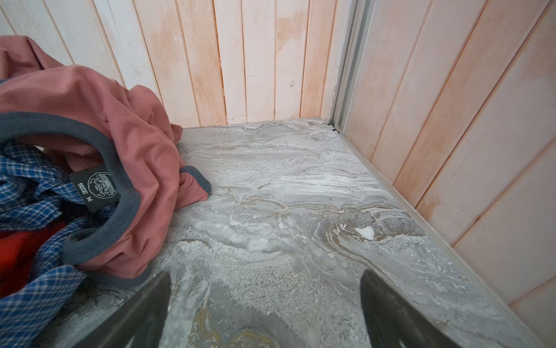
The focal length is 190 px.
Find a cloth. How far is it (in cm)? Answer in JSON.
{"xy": [95, 121], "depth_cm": 18.3}
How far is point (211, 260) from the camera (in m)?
0.21
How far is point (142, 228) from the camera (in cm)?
19.1
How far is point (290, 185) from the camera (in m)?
0.30
